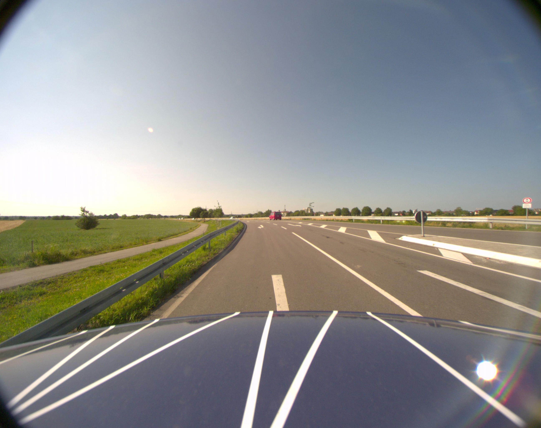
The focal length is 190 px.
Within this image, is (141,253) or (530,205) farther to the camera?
(530,205)

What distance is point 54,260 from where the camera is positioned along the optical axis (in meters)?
10.7

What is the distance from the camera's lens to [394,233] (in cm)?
1244

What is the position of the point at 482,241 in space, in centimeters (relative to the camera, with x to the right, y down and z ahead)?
(953, 116, 859)

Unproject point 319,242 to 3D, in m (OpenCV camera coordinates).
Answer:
(2.58, 1.41, 10.15)

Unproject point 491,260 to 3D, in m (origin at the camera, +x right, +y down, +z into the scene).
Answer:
(6.49, 1.32, 5.60)

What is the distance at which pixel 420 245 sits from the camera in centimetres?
829

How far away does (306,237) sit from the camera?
12.2 meters

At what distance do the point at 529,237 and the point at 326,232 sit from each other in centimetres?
996

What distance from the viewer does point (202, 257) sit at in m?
7.46

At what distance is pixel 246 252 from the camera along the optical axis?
27.3 ft

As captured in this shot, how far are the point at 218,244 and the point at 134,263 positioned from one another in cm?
521

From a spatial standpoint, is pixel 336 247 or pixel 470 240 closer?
pixel 336 247

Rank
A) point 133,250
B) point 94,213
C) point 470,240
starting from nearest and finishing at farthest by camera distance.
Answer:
point 470,240, point 133,250, point 94,213

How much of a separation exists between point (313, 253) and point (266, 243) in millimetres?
3423

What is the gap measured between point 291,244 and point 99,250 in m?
15.2

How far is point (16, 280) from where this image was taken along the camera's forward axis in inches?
296

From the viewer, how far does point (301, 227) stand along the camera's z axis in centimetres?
1932

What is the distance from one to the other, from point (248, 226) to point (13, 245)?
935 inches

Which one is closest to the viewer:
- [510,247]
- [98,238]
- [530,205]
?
[510,247]

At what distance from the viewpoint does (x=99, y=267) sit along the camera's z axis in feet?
30.0

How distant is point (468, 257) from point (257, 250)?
7494 mm

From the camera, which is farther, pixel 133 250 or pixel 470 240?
pixel 133 250
